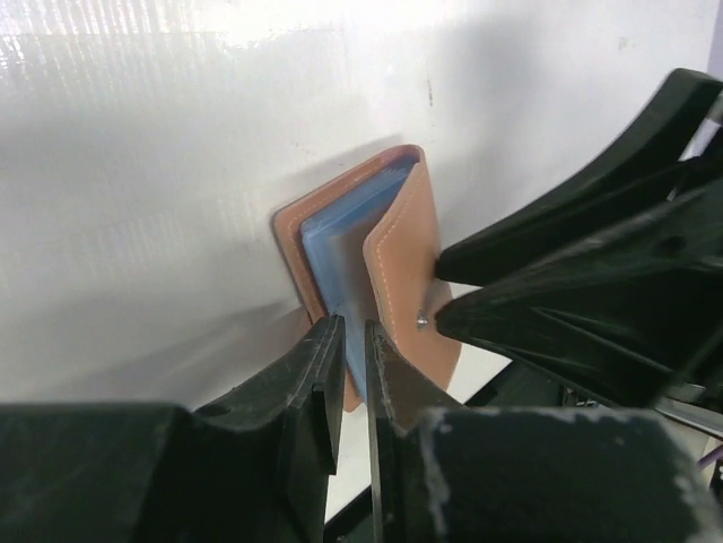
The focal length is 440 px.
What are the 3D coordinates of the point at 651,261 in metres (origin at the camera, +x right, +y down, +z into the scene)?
(0.087, -0.004, 0.134)

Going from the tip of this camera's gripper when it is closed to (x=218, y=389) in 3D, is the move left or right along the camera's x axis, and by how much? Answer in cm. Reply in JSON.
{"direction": "left", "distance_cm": 4.9}

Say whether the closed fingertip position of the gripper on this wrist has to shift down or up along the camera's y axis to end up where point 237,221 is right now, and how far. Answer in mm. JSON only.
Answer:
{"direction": "up", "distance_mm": 35}

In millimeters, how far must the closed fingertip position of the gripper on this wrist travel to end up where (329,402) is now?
43

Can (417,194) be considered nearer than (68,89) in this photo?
No

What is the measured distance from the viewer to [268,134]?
0.152 metres

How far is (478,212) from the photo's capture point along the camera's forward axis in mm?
251

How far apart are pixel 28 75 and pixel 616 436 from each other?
0.137 m

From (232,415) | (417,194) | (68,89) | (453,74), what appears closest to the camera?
(232,415)

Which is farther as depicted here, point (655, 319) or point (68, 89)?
point (655, 319)

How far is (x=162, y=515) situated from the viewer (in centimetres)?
3.3

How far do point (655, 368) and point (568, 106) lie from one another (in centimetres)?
21.0

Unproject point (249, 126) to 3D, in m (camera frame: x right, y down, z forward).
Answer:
(-0.039, -0.050, 0.146)

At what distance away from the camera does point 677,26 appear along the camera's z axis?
412 millimetres

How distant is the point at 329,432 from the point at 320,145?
0.106 metres

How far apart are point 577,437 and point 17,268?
0.132 m

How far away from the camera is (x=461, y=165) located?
0.756ft

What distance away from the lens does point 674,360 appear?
5.86 inches

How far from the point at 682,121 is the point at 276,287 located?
0.162 meters

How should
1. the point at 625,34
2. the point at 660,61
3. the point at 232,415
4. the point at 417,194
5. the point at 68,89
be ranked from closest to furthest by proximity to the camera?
the point at 232,415
the point at 68,89
the point at 417,194
the point at 625,34
the point at 660,61

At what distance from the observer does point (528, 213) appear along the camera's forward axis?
0.612ft

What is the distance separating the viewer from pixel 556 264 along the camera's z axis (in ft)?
0.503

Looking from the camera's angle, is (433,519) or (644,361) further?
(644,361)

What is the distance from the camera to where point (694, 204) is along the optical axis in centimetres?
13.1

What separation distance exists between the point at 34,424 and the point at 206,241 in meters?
0.117

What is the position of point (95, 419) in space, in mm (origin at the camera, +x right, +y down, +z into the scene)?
(-21, 11, 34)

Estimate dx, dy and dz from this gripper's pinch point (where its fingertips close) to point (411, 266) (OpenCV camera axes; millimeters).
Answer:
(22, -20, 24)
